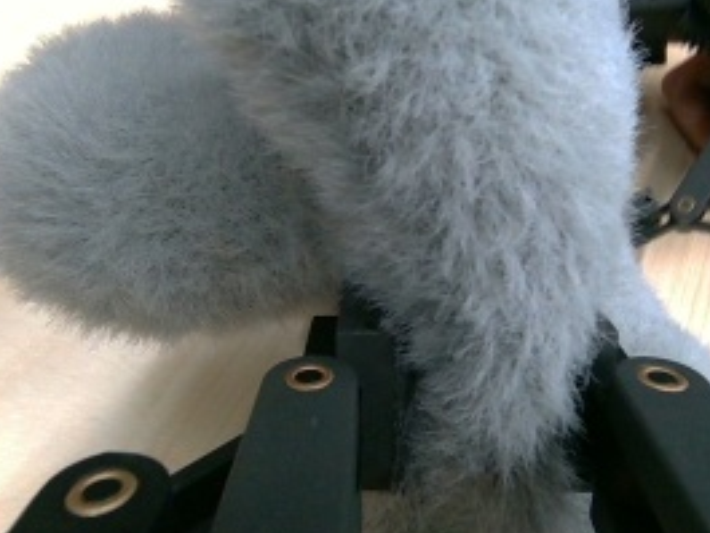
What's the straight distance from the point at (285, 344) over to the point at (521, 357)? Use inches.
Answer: 4.8 inches
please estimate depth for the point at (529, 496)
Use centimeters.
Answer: 7.6 centimeters
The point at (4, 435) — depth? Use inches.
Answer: 6.2 inches
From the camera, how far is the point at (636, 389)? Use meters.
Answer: 0.068 meters
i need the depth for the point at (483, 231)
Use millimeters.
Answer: 68 millimeters
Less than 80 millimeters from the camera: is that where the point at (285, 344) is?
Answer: no
